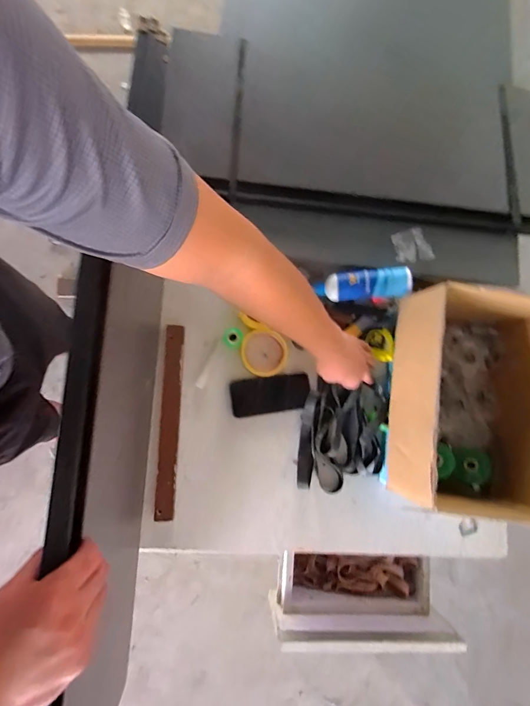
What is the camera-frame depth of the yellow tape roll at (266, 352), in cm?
69.4
